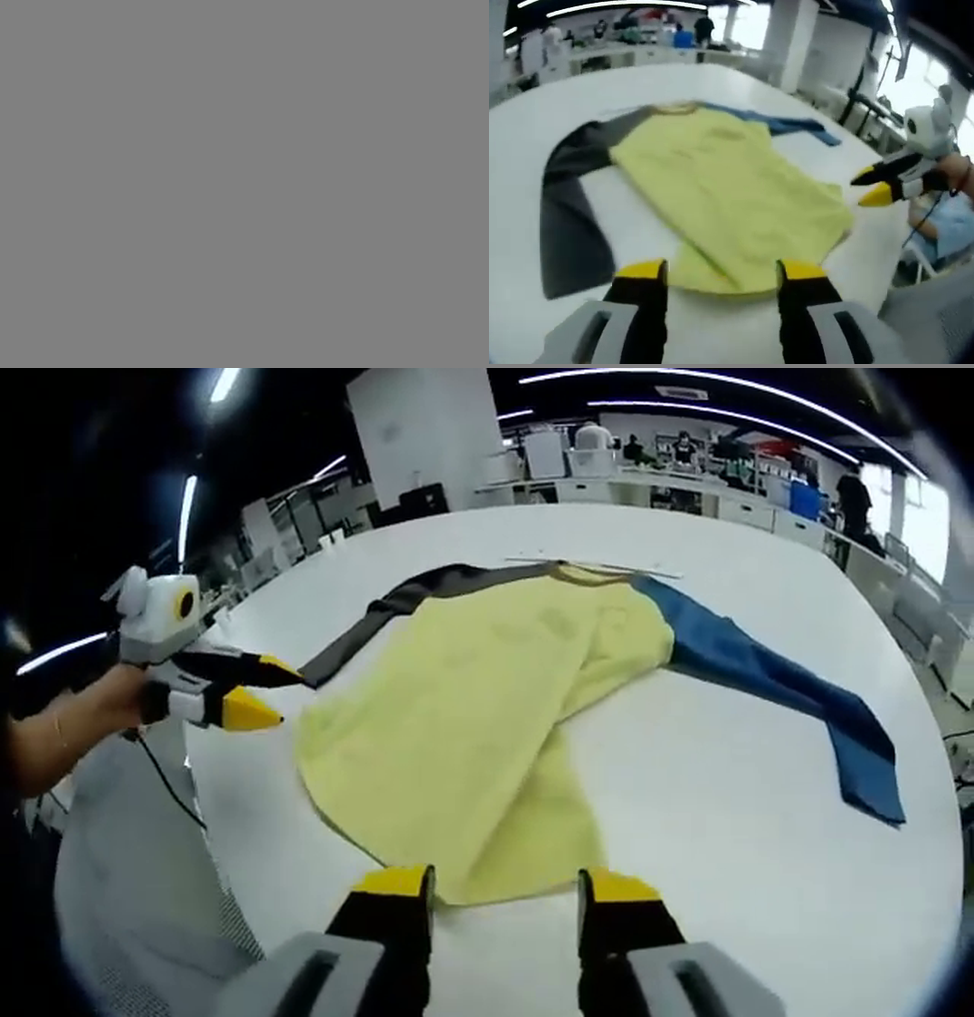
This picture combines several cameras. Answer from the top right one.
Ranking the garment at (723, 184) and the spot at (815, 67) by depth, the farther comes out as the spot at (815, 67).
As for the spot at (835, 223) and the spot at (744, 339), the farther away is the spot at (835, 223).
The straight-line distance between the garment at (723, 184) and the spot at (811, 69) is 509.0 centimeters.
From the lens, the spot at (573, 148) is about 20.9 centimeters away.
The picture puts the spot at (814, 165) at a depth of 35.2 centimeters.
